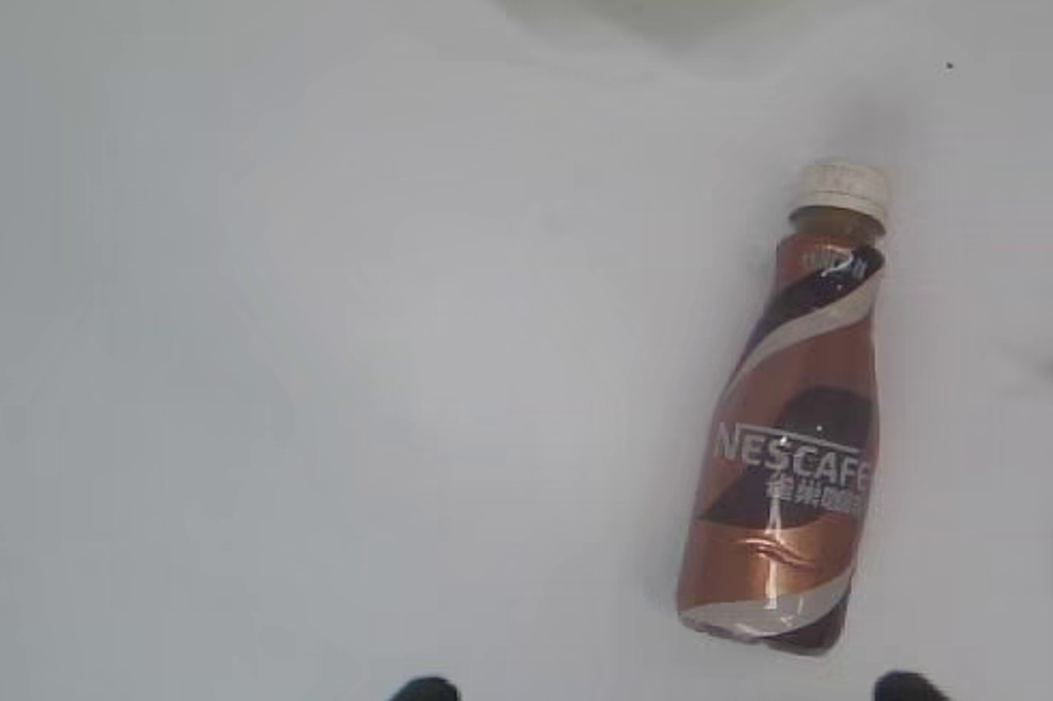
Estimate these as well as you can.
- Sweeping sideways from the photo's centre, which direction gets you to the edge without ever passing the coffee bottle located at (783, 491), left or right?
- Left.
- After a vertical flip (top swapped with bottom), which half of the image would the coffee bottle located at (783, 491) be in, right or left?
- Right.
